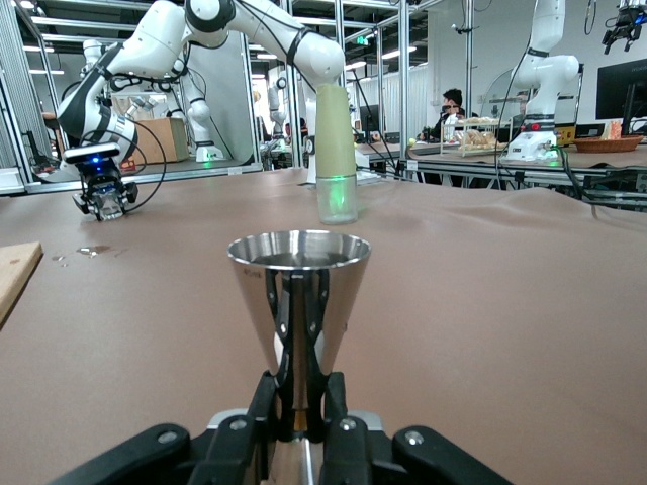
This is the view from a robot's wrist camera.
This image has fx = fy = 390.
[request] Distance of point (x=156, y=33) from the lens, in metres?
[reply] 1.022 metres
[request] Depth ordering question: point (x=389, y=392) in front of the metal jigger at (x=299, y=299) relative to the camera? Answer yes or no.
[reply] No
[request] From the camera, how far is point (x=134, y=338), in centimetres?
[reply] 33.3 centimetres
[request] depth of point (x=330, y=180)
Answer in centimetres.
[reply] 68.0 centimetres
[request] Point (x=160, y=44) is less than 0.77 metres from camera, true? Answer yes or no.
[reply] No
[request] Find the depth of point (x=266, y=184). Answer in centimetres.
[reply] 135.6 centimetres
